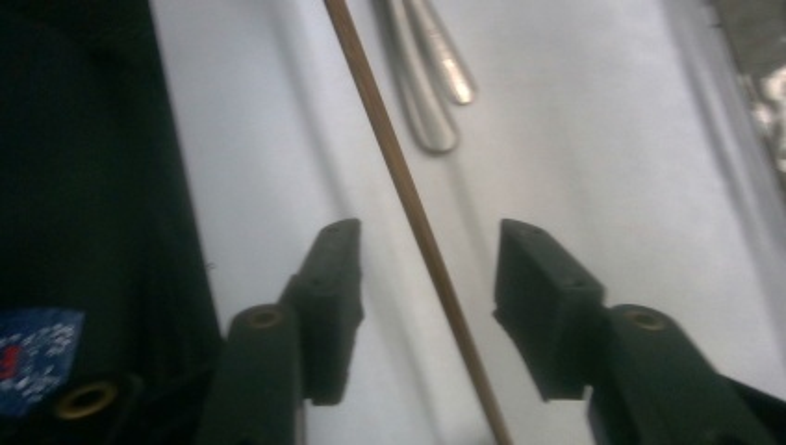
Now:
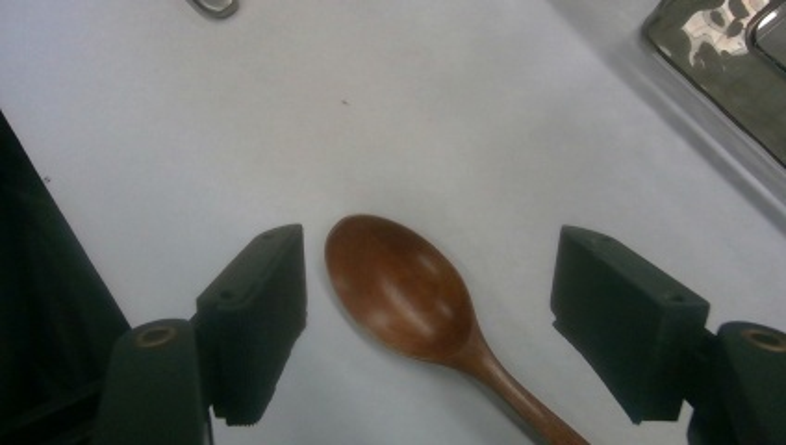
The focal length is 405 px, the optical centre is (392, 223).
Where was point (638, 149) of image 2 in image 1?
out of view
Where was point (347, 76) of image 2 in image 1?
hidden
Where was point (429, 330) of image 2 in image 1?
out of view
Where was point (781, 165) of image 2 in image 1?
out of view
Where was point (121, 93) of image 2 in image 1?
[307, 199]
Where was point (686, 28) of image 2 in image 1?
out of view
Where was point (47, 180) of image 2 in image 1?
[210, 266]
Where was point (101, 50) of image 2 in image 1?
[300, 141]
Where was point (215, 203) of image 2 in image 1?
[364, 357]
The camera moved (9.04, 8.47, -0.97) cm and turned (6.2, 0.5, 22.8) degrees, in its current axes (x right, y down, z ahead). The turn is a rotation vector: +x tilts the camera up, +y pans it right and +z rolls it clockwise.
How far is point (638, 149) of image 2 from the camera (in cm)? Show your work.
Match in image 1: out of view, so can't triangulate
Estimated depth ≈ 17.9 cm
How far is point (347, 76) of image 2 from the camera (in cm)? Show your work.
Match in image 1: hidden, so can't triangulate
Estimated depth ≈ 18.9 cm
